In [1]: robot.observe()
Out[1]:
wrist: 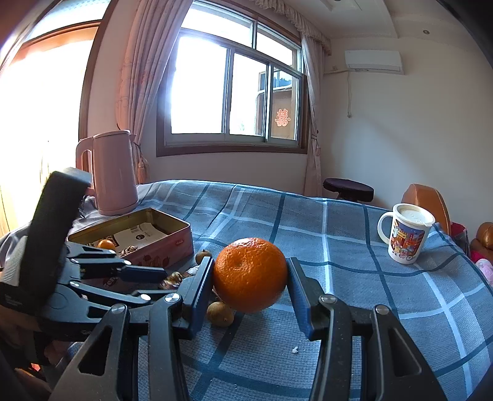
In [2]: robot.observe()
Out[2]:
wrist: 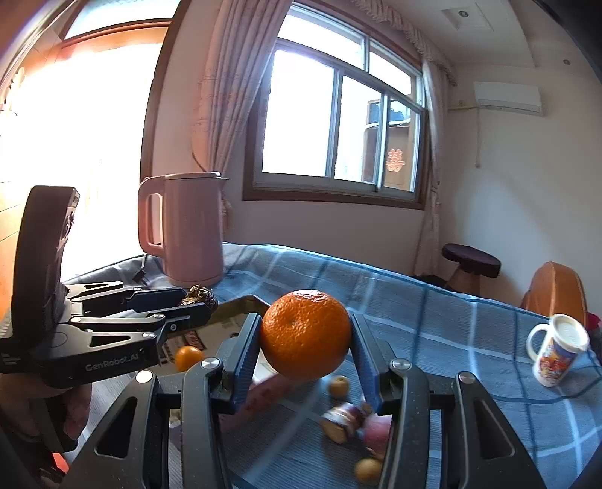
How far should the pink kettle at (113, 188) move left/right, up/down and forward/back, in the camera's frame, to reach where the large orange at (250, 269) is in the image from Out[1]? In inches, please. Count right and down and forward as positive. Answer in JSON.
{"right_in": 14.3, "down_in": 3.7, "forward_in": -12.4}
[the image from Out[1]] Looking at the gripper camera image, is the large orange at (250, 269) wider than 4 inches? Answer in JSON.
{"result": false}
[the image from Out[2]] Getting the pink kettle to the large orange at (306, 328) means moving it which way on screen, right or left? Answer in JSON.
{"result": "right"}
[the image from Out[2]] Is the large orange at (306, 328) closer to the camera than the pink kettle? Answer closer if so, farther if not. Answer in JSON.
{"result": "closer"}
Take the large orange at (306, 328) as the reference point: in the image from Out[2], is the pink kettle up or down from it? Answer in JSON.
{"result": "up"}
